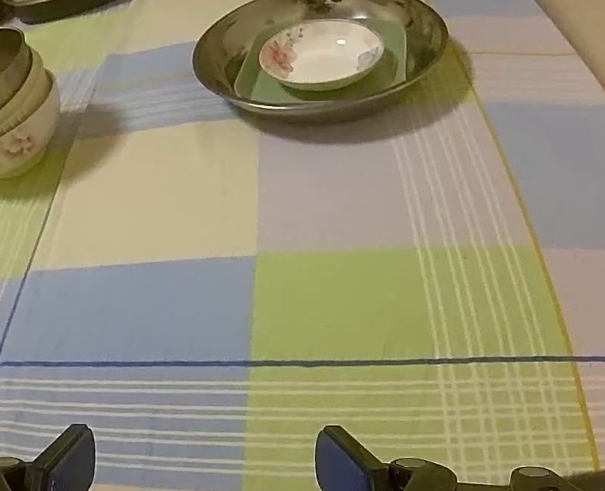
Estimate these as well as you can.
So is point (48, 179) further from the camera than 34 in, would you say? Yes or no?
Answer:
No
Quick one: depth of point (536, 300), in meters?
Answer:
Point (536, 300) is at a depth of 0.303 m.
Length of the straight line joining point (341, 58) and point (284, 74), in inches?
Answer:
From point (341, 58) to point (284, 74) it is 2.2 in.
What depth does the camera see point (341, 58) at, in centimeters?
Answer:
The z-distance from the camera to point (341, 58) is 47.6 cm.
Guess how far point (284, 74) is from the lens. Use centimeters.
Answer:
Point (284, 74) lies at roughly 46.3 cm from the camera.
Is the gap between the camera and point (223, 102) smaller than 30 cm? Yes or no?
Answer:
No
